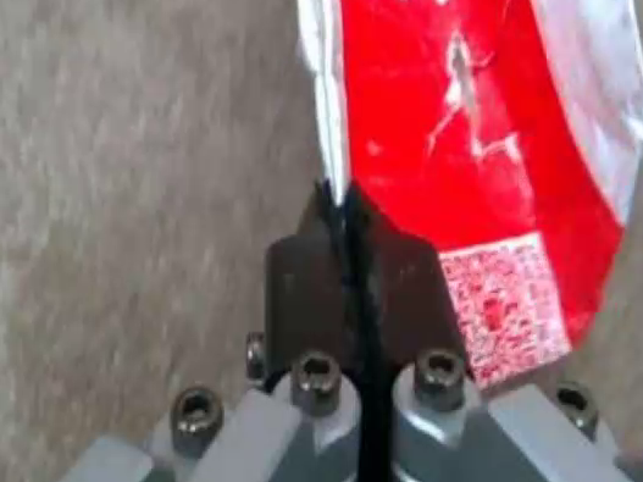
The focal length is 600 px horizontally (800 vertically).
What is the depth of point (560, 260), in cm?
14.6
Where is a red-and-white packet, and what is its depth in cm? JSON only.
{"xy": [472, 45], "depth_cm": 15.2}
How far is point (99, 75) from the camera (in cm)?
19.0
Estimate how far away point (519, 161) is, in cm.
15.1
